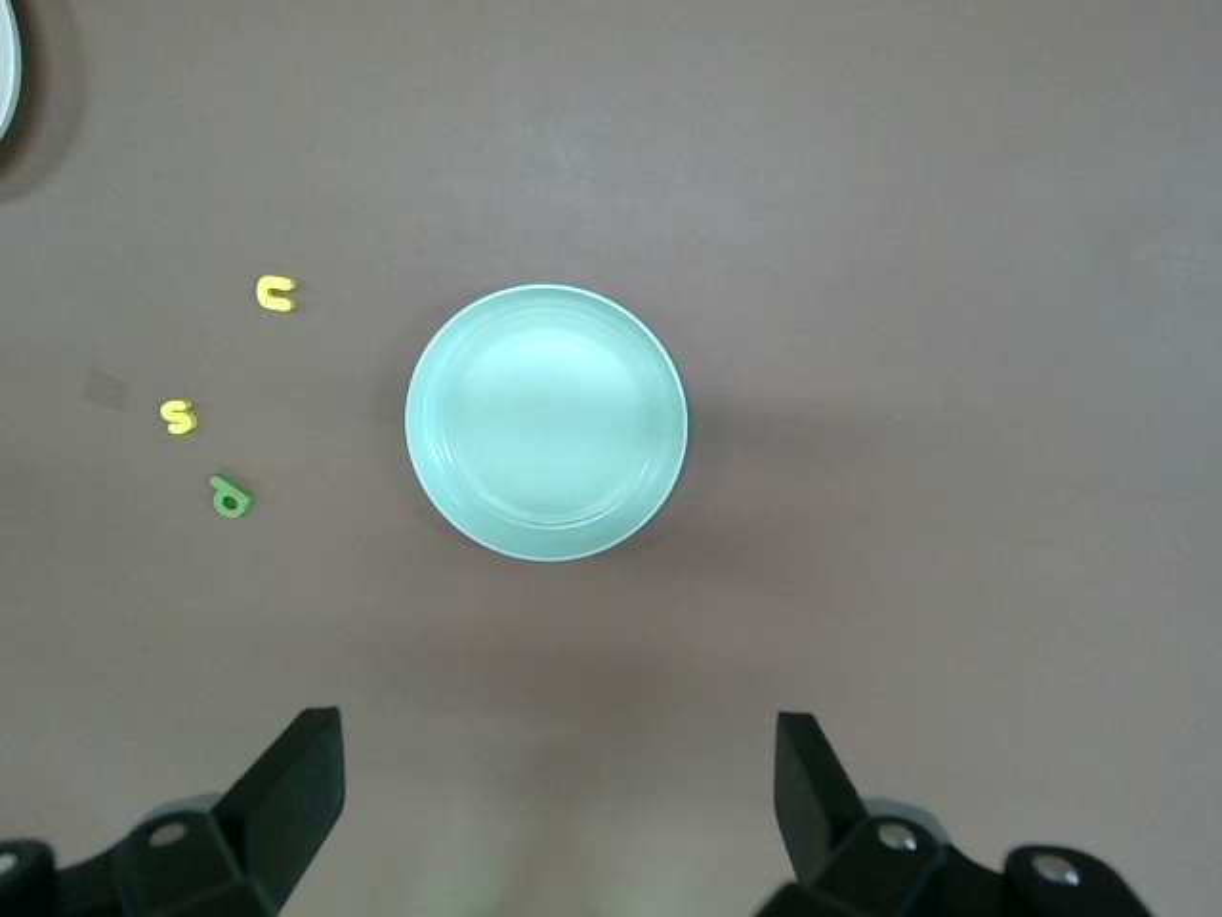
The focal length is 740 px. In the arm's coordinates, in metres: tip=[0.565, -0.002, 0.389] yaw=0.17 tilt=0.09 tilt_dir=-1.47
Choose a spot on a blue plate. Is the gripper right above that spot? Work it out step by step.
Blue plate: at (545, 421)
Where the gripper would land: (598, 434)
Gap right in the picture ≈ -0.040 m
Gap up in the picture ≈ 0.010 m
Picture right, in the arm's axes = (cos(yaw), sin(yaw)) = (cos(0.17), sin(0.17)) = (0.986, 0.169)
Picture up, in the arm's axes = (-sin(yaw), cos(yaw)) = (-0.169, 0.986)
Move = gap right * picture right + gap up * picture up = -0.040 * (0.986, 0.169) + 0.010 * (-0.169, 0.986) = (-0.041, 0.003) m
Goal = tip + move = (0.565, -0.002) + (-0.041, 0.003) = (0.524, 0.001) m
Distance to move = sqrt((-0.041)^2 + 0.003^2) = 0.041 m
Lined up (within 0.02 m)? 0.041 >= 0.02, so no
